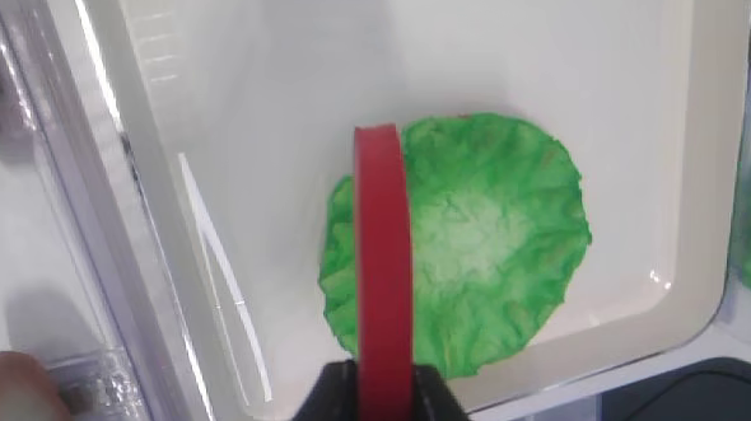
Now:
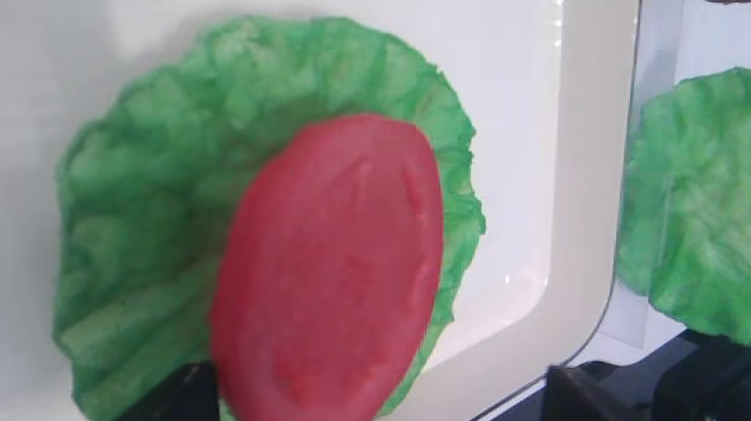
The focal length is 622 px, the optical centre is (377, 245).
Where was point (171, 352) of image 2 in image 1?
hidden
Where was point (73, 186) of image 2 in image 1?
[334, 207]
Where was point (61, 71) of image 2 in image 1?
[333, 145]
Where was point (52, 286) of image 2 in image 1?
[319, 254]
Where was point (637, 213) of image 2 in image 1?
out of view
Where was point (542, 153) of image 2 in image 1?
[668, 183]
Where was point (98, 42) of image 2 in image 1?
[352, 129]
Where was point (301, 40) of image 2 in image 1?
[460, 127]
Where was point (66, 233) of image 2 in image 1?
[329, 230]
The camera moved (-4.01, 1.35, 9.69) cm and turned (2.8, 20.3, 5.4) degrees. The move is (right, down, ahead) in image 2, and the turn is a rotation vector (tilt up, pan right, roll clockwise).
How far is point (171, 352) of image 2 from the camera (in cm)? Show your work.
Match in image 1: hidden, so can't triangulate
Depth by eye ≈ 14.5 cm
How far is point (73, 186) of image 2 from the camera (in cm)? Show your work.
Match in image 1: (334, 207)
Lens distortion: small
Corrected for the turn = (334, 207) rotated by (-2.8, -20.3, -5.4) degrees = (95, 251)
Shift in y = 251 - 186 = 65 px
Pixels from centre = 251 - 245 = 6 px
Depth = (focal length * move down - pixels from centre * move ahead) / shift = (622 * 1.35 - 6 * 9.69) / 65 = (839.7 - 58.14) / 65 = 781.56 / 65 = 12.0 cm
